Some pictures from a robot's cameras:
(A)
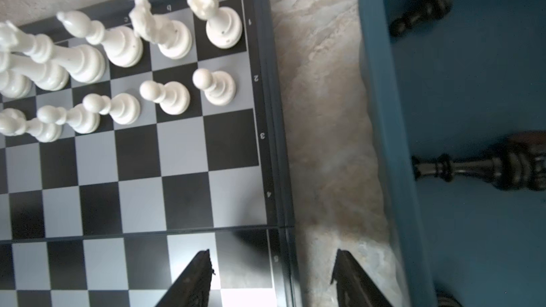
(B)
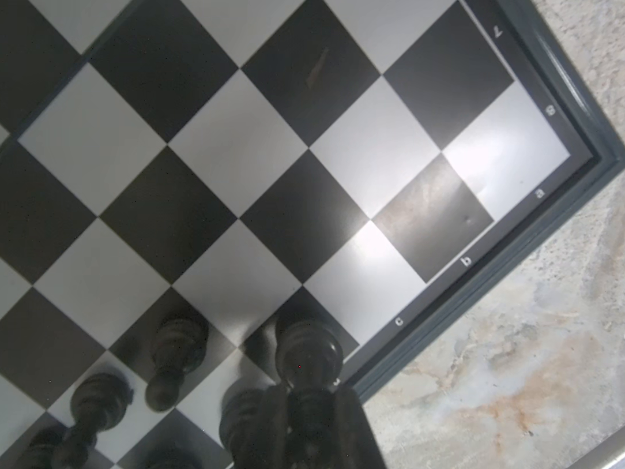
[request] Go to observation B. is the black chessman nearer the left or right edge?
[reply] Left.
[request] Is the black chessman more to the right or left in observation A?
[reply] Right.
